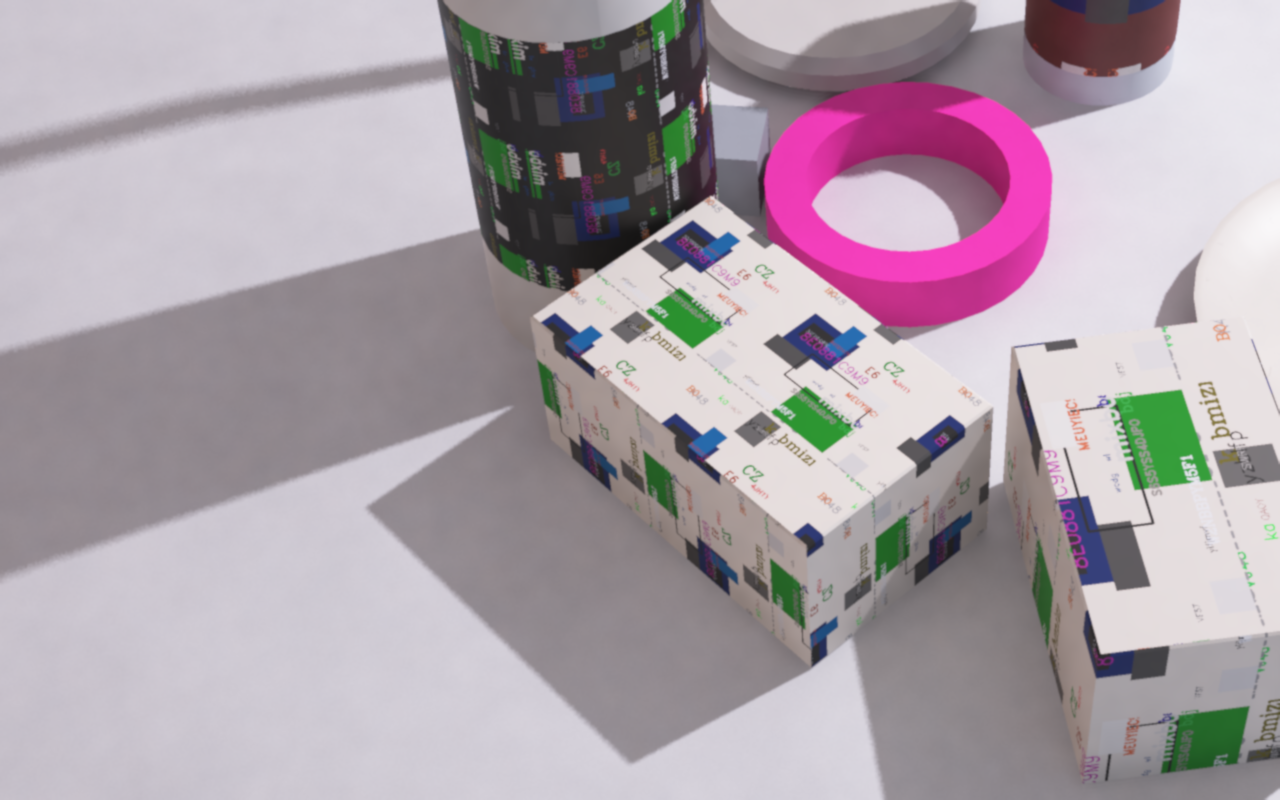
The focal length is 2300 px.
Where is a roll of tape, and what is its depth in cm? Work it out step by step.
Position in the image: (913, 131)
Opposite edges: (806, 112), (1028, 278)
Size in pixels = sqrt((1028 - 806)**2 + (278 - 112)**2) = 277 px
Real size ~ 11.0 cm
Depth = focal length * real size / size in pixels = 2300 * 11.0 / 277 = 91.3 cm
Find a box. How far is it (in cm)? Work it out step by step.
Position in the image: (1152, 541)
Opposite edges: (1126, 332), (1183, 770)
Size in pixels = sqrt((1183 - 1126)**2 + (770 - 332)**2) = 442 px
Real size ~ 13.9 cm
Depth = focal length * real size / size in pixels = 2300 * 13.9 / 442 = 72.3 cm
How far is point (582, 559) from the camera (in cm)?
78.7
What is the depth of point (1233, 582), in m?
0.674
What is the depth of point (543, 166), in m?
0.768
